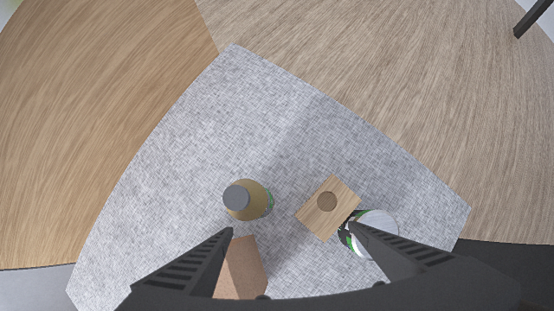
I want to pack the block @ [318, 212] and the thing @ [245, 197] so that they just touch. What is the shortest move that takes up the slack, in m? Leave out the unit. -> 0.039
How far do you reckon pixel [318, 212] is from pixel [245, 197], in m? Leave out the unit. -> 0.130
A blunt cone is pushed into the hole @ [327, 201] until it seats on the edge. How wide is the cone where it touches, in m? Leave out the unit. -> 0.032
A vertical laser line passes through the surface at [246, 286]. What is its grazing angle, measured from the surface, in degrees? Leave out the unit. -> 0
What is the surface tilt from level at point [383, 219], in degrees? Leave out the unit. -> 0
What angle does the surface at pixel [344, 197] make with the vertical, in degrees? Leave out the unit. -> 90
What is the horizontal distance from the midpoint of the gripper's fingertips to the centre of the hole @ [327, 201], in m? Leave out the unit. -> 0.056
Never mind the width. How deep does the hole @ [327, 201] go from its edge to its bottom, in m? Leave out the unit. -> 0.017
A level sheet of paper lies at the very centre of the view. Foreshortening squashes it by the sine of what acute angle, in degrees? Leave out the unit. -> 76
